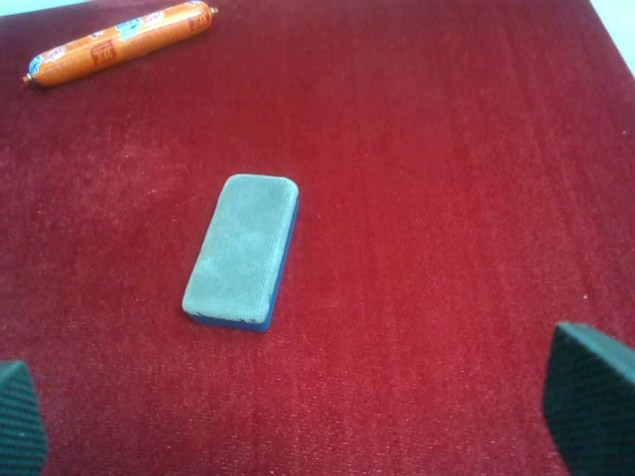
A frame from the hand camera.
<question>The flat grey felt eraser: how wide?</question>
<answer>From the image, the width of the flat grey felt eraser is estimated at 5.6 cm.</answer>
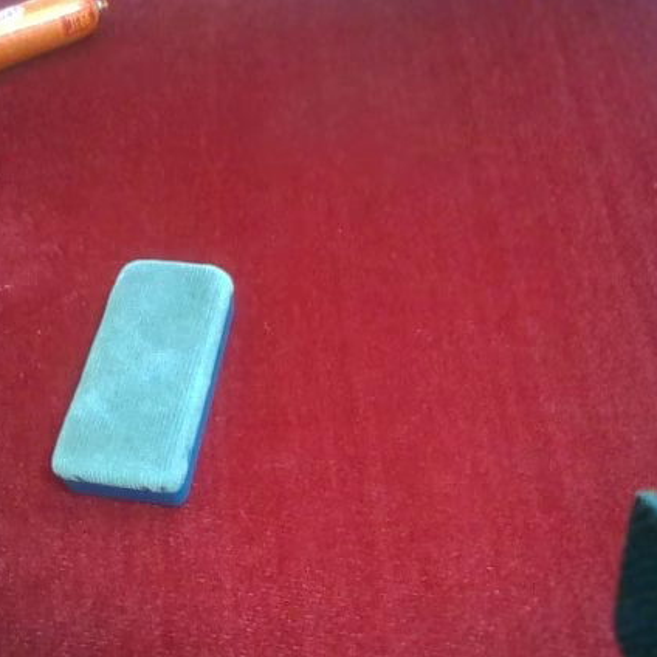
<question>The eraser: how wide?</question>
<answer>From the image, the width of the eraser is estimated at 5.6 cm.</answer>
